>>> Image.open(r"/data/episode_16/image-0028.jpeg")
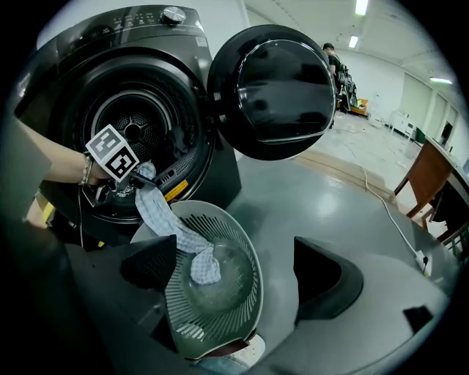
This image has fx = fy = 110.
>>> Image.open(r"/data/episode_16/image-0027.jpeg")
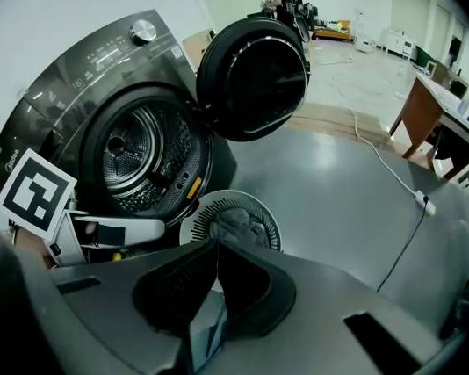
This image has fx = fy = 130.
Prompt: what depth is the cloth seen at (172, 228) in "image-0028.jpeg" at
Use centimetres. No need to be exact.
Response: 30 cm

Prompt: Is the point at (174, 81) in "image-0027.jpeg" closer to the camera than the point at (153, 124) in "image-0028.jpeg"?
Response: Yes

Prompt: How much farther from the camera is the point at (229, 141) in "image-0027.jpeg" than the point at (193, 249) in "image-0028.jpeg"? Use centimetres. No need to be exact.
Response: 59 cm

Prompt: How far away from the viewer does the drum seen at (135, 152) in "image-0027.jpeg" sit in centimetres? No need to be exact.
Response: 64 cm

